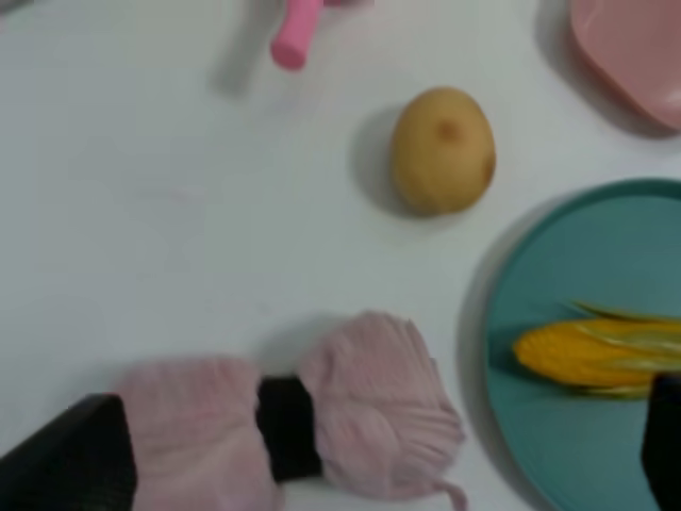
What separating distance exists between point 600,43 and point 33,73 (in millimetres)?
387

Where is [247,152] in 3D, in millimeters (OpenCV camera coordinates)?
(-66, -71, 431)

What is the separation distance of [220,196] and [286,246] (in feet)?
0.18

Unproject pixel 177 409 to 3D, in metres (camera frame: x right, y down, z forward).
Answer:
(-0.086, 0.076, 0.330)

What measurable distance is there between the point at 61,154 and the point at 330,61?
0.624ft

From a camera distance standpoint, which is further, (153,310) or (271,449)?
(153,310)

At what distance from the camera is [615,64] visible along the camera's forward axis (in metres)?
0.44

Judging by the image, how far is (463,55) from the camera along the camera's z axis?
0.45 m

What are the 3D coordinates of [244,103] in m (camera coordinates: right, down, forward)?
(-0.069, -0.105, 0.438)

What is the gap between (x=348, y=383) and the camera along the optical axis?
32.2 cm

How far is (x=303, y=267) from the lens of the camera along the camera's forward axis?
1.363 feet

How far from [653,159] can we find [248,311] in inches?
11.28

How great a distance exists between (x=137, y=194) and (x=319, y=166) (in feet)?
0.40

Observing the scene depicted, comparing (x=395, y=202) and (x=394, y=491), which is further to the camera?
(x=395, y=202)

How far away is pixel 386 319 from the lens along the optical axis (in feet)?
1.14

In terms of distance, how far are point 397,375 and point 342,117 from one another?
194mm

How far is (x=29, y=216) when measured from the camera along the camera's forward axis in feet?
1.38

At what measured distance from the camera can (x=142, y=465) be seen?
0.31 m

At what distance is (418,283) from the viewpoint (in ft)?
1.36

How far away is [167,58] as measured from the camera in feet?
1.46
